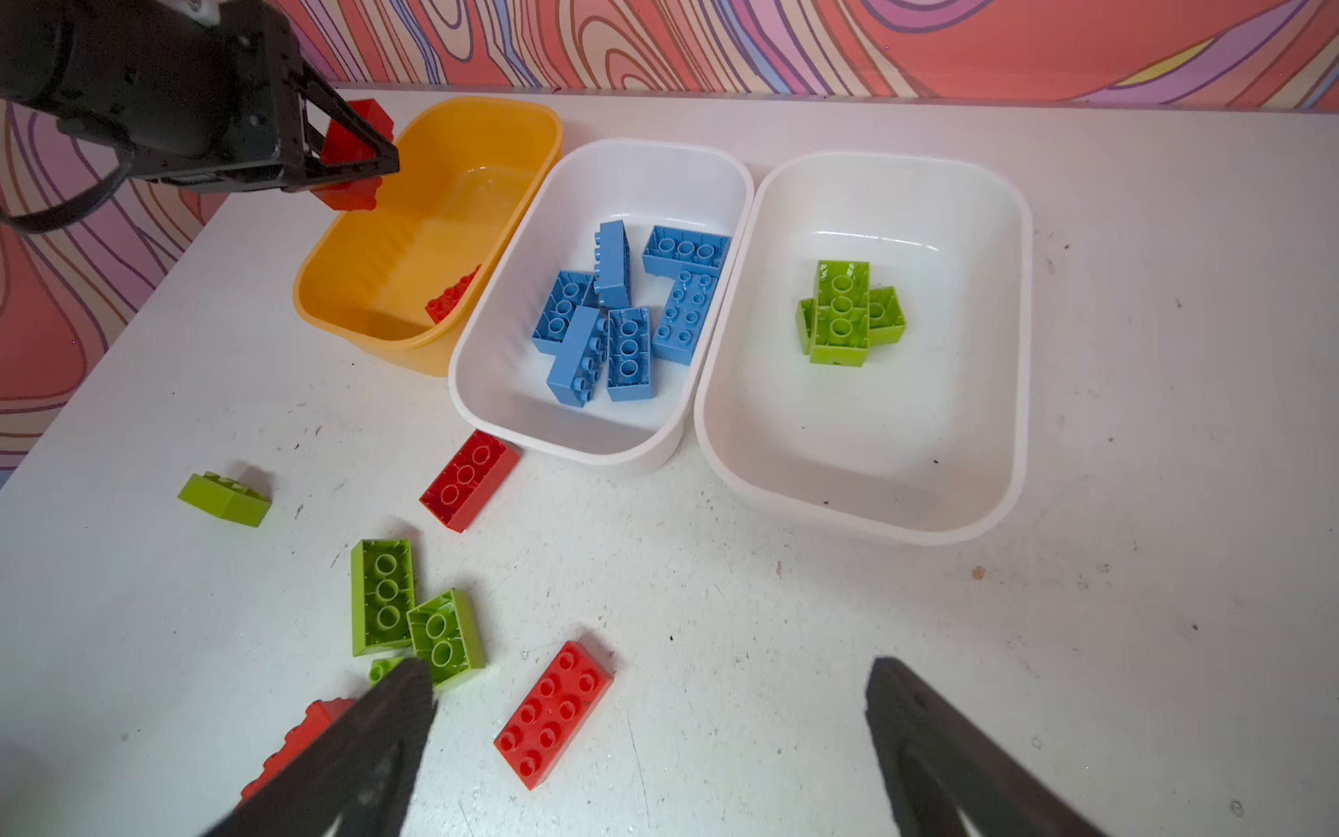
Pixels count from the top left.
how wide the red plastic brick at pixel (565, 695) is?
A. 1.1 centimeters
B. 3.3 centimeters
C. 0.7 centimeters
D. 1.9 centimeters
B
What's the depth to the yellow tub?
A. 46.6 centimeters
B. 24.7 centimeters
A
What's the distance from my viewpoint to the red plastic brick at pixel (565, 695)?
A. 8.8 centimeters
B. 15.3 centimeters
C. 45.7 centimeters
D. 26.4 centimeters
D
